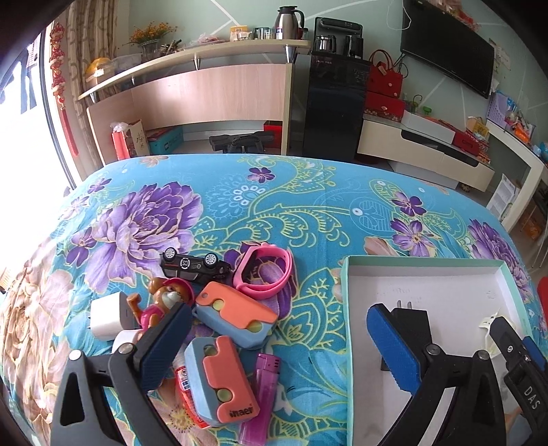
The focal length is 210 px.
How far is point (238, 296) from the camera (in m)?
0.17
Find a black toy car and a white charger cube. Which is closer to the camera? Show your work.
Black toy car: pixel (194, 266), depth ≈ 18.1 cm
White charger cube: pixel (106, 317), depth ≈ 13.6 cm
Compare the depths: 13.6 < 18.1
Closer: white charger cube
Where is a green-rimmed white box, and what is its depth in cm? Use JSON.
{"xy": [425, 262], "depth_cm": 19.1}
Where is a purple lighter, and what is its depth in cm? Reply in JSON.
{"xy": [262, 395], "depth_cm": 12.6}
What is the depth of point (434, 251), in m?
0.23
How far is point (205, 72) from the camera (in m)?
0.95
